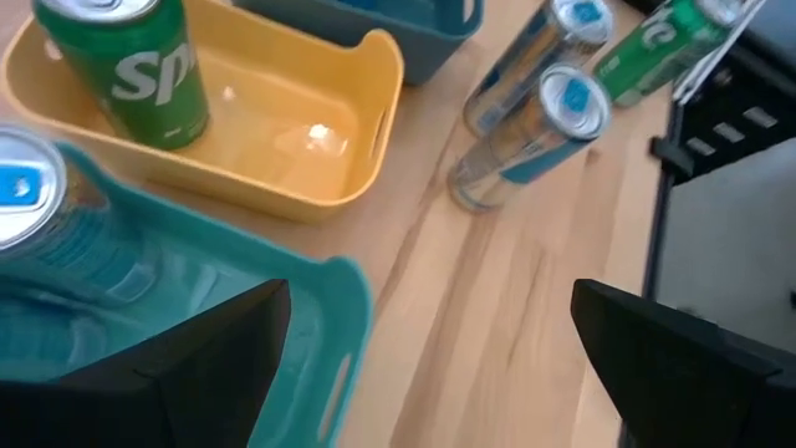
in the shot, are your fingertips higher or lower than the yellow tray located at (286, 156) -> lower
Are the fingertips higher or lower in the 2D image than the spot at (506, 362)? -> higher
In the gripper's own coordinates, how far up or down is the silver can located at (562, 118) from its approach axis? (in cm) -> up: 3.5
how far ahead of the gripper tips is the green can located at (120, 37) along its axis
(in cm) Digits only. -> 11.7
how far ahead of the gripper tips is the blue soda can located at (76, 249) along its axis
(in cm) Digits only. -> 5.9
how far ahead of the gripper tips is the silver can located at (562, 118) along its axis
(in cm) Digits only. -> 15.4
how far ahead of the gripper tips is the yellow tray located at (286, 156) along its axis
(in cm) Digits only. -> 22.7
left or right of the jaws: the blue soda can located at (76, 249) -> left
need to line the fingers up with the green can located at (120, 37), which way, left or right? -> left
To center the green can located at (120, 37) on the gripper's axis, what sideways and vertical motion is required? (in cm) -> left: 14.8, up: 7.6
